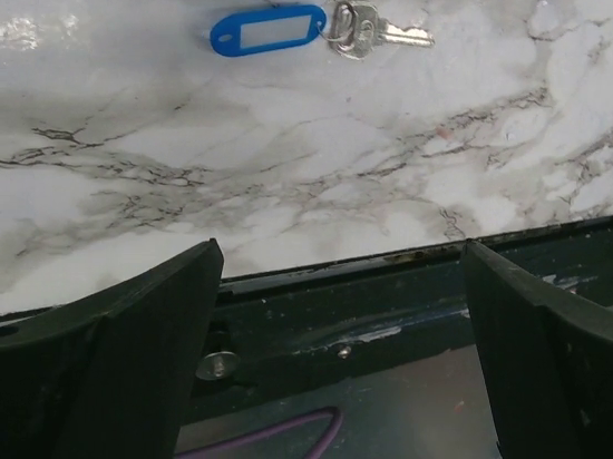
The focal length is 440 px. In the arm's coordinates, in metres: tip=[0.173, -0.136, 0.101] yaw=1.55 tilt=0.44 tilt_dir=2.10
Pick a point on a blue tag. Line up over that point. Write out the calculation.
Blue tag: at (262, 30)
Where the gripper would land: (277, 133)
Gap right in the image ≈ -0.002 m
Gap up in the image ≈ 0.052 m
Image right, in the arm's axes = (cos(yaw), sin(yaw)) = (cos(1.55), sin(1.55)) = (0.021, 1.000)
Image up, in the arm's axes = (-sin(yaw), cos(yaw)) = (-1.000, 0.021)
Move = gap right · image right + gap up · image up = -0.002 · (0.021, 1.000) + 0.052 · (-1.000, 0.021) = (-0.052, -0.001) m
Target = tip + move = (0.173, -0.136) + (-0.052, -0.001) = (0.121, -0.137) m
Length of the move = √((-0.052)² + (-0.001)²) = 0.052 m
Already lined up (within 0.02 m)? 0.052 ≥ 0.02, so no
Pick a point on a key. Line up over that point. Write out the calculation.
Key: at (359, 29)
Where the gripper would land: (277, 133)
Gap right in the image ≈ 0.042 m
Gap up in the image ≈ 0.046 m
Image right, in the arm's axes = (cos(yaw), sin(yaw)) = (cos(1.55), sin(1.55)) = (0.021, 1.000)
Image up, in the arm's axes = (-sin(yaw), cos(yaw)) = (-1.000, 0.021)
Move = gap right · image right + gap up · image up = 0.042 · (0.021, 1.000) + 0.046 · (-1.000, 0.021) = (-0.045, 0.043) m
Target = tip + move = (0.173, -0.136) + (-0.045, 0.043) = (0.128, -0.093) m
Length of the move = √((-0.045)² + 0.043²) = 0.062 m
Already lined up (within 0.02 m)? 0.062 ≥ 0.02, so no
